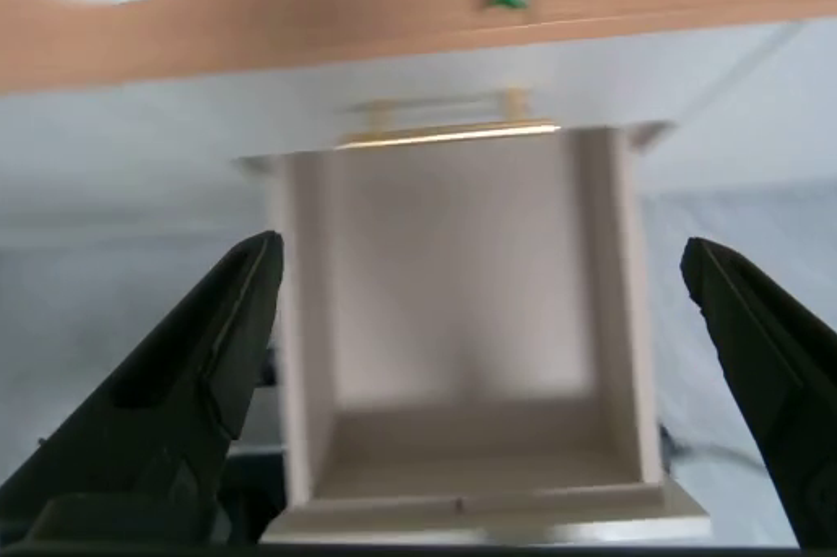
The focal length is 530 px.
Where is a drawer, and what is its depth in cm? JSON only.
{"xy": [462, 319], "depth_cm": 63.0}
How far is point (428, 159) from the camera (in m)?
0.628
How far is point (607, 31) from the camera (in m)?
0.246
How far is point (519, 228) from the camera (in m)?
0.623
